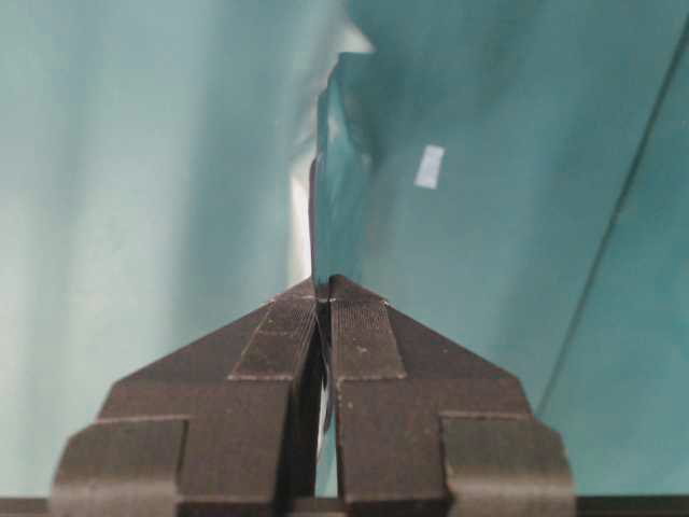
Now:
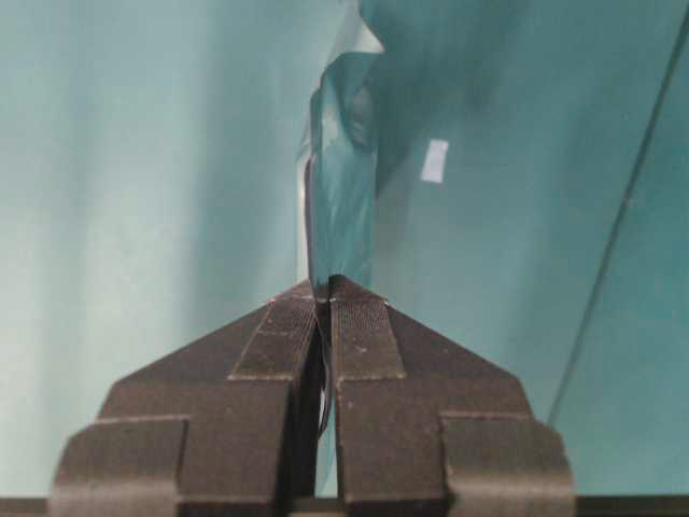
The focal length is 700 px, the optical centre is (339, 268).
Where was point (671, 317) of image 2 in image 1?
[658, 327]
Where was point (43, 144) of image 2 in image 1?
[34, 135]
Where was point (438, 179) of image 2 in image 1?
[432, 185]
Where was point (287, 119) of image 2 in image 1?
[281, 117]
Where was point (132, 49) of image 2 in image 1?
[127, 41]
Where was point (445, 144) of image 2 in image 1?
[440, 151]
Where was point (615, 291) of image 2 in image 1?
[603, 300]
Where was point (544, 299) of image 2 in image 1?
[532, 306]
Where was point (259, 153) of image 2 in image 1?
[252, 151]
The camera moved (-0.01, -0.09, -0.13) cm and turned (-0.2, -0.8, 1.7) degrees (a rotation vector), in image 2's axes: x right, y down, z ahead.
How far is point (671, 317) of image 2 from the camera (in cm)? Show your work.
Same point in image 1: (658, 327)
Lens distortion: small
Without the rotation = (658, 327) rotated by (0.2, 0.8, -1.7) degrees = (671, 315)
Disparity in y = 315 − 317 = -2 px, too small to triangulate
Depth ≈ 34.3 cm
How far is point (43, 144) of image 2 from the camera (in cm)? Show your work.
Same point in image 1: (34, 135)
Lens distortion: small
Without the rotation = (34, 135) rotated by (0.2, 0.8, -1.7) degrees = (42, 142)
Disparity in y = 142 − 144 = -2 px, too small to triangulate
Depth ≈ 29.9 cm
